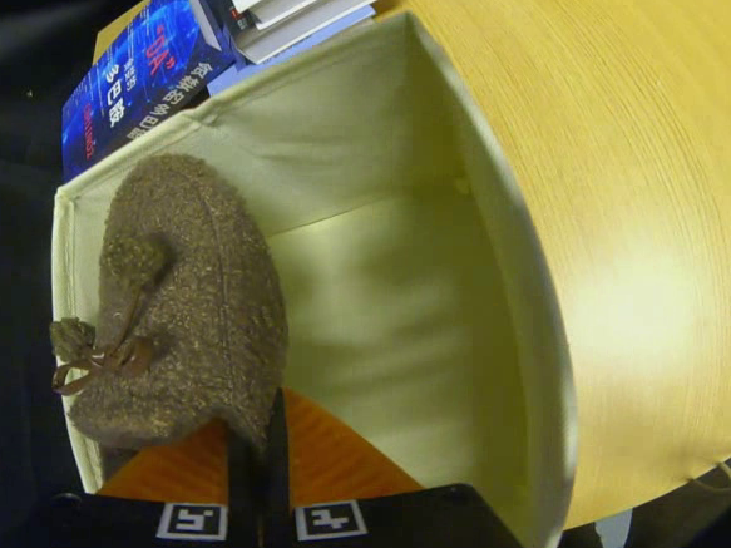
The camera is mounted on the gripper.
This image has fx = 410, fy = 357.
Q: How far back from the lens is the point at <362, 127>, in inches?
A: Approximately 6.8 inches.
Q: From the camera's point of view, is the point at <205, 463> or the point at <289, 223> farther away?
A: The point at <289, 223>.
Q: Please report the distance between the lens and the point at <39, 68>. Give it in inches.
A: Approximately 19.9 inches.
Q: what is distance of the point at <528, 184> to the camera
Give it in inches.
A: Approximately 10.5 inches.
Q: What is the distance between the camera and the point at <504, 112>, in inches?
A: Approximately 10.8 inches.
Q: Range to the point at <14, 245>, in inches?
A: Approximately 22.9 inches.
Q: Roughly how far is the point at <14, 245> from the point at <39, 68> in the actual scene, in inches?
A: Approximately 16.4 inches.
Q: Length of the straight line joining the point at <362, 127> and the point at <205, 463>, in inches?
A: Approximately 6.3 inches.
